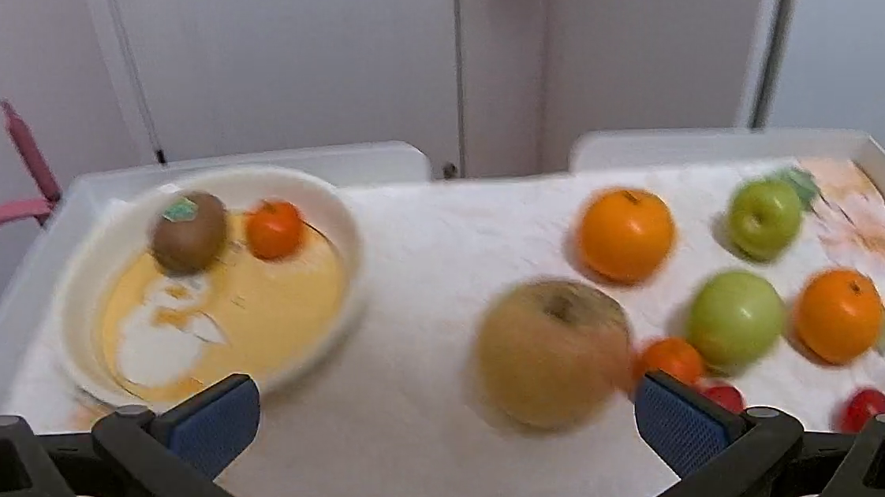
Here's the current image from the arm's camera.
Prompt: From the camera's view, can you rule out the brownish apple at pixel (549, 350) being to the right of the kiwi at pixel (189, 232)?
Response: No

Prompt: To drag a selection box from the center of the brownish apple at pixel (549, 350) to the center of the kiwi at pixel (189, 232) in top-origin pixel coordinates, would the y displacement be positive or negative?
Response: Negative

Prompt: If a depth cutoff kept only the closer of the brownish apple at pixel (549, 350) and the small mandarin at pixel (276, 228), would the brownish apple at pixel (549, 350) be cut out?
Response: No

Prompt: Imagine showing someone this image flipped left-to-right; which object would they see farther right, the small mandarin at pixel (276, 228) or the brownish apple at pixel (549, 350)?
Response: The small mandarin

